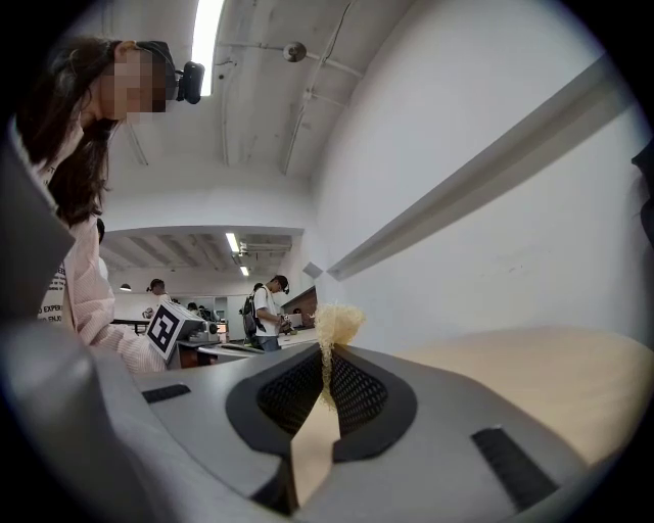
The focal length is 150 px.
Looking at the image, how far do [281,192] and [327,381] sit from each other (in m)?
2.255

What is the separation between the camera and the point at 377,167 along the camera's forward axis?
3.065 feet

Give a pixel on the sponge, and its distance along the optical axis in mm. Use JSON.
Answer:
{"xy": [337, 324], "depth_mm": 99}

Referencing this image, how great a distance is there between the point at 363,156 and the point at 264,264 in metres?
4.448

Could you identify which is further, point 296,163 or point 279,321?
point 296,163

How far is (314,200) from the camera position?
205.4cm

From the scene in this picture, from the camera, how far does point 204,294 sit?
3.939 m

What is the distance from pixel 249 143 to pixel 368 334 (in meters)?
2.662

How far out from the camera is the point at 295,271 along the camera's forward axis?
3347mm

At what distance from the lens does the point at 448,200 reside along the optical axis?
0.643 m

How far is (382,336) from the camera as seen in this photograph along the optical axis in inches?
43.10

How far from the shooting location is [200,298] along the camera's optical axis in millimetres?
3840

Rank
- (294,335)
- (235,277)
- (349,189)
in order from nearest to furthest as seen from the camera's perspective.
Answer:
1. (349,189)
2. (294,335)
3. (235,277)

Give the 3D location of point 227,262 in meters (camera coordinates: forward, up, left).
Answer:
(4.420, 0.069, 3.235)

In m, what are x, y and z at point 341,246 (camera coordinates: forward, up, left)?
(1.422, 0.162, -0.119)

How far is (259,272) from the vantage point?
4767 mm

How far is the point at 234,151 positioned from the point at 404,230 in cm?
228.2

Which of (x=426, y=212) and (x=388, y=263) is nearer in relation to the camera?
(x=426, y=212)
